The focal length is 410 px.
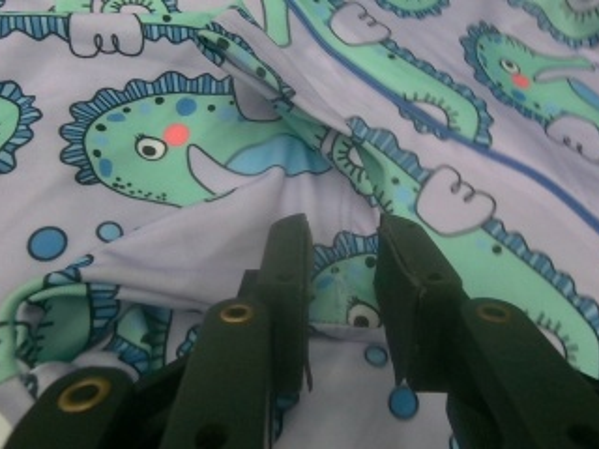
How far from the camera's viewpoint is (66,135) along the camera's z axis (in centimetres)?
9.5

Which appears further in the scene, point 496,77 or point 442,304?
point 496,77

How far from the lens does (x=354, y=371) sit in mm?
87

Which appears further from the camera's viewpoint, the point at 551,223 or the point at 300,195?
the point at 551,223

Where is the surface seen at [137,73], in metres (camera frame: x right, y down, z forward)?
(-0.046, -0.042, 0.114)

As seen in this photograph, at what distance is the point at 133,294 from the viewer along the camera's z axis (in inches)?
3.19

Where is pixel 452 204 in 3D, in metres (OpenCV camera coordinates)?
(0.048, -0.006, 0.128)

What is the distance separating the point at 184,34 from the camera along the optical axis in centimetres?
12.3

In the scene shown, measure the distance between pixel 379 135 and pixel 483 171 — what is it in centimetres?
3.6

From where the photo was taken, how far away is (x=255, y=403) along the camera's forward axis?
52 millimetres

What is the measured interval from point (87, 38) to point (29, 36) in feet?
0.045

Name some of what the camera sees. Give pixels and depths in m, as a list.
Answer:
- romper (189, 169): 0.102 m

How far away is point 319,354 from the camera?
0.087m

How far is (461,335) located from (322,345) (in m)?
0.031

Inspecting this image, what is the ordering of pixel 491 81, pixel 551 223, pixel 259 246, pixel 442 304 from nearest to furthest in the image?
1. pixel 442 304
2. pixel 259 246
3. pixel 551 223
4. pixel 491 81

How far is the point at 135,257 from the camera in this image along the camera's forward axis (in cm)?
8.4

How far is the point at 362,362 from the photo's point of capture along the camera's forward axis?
8.8cm
